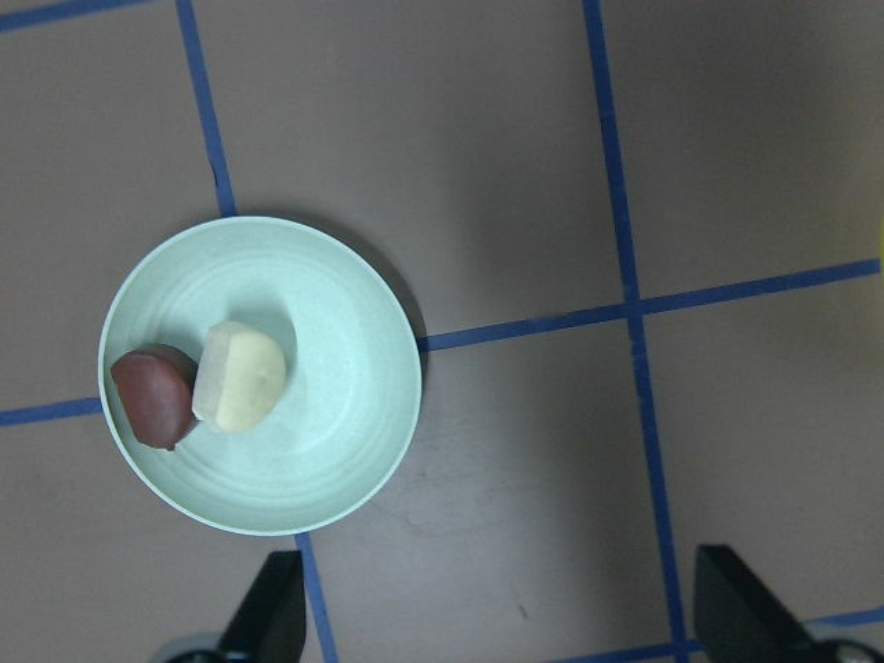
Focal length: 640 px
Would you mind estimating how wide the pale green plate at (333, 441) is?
201 mm
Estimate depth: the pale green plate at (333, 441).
425 mm
